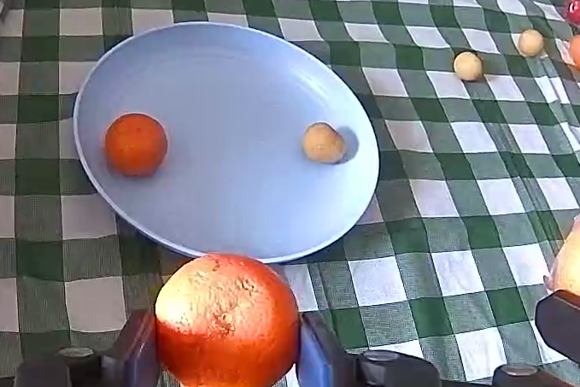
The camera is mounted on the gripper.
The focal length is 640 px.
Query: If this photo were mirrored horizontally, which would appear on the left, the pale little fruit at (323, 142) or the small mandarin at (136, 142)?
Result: The pale little fruit
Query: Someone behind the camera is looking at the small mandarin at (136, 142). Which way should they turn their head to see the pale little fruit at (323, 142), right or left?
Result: Right
